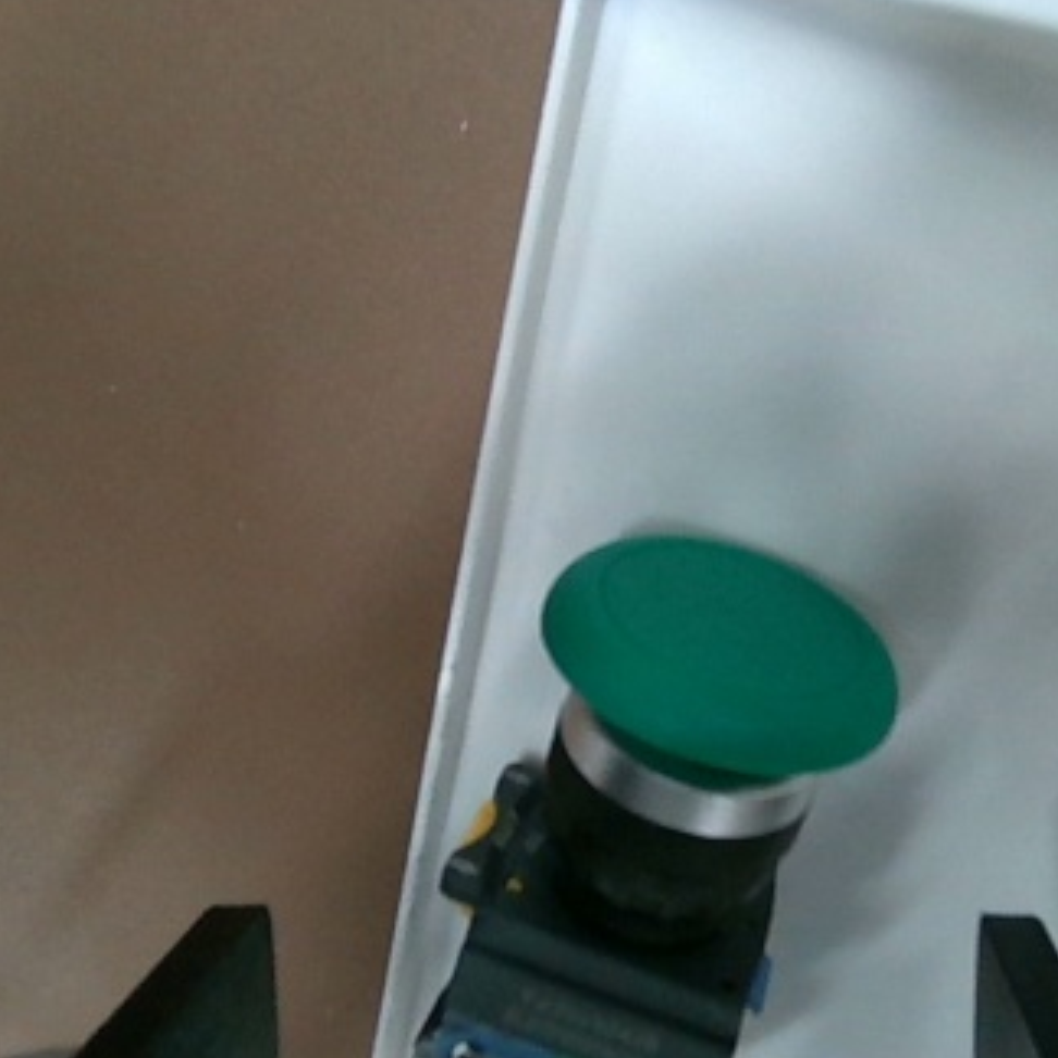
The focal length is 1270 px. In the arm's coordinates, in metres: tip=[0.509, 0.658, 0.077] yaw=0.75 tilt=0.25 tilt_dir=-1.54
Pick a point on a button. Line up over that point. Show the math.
Button: at (690, 782)
Where the gripper would land: (637, 948)
Gap right in the image ≈ 0.007 m
Gap up in the image ≈ 0.024 m
Image right, in the arm's axes = (cos(yaw), sin(yaw)) = (cos(0.75), sin(0.75)) = (0.732, 0.682)
Image up, in the arm's axes = (-sin(yaw), cos(yaw)) = (-0.682, 0.732)
Move = gap right * image right + gap up * image up = 0.007 * (0.732, 0.682) + 0.024 * (-0.682, 0.732) = (-0.011, 0.022) m
Target = tip + move = (0.509, 0.658) + (-0.011, 0.022) = (0.498, 0.680) m
Distance to move = sqrt((-0.011)^2 + 0.022^2) = 0.025 m
Lined up before moving (within 0.02 m)? 0.025 >= 0.02, so no
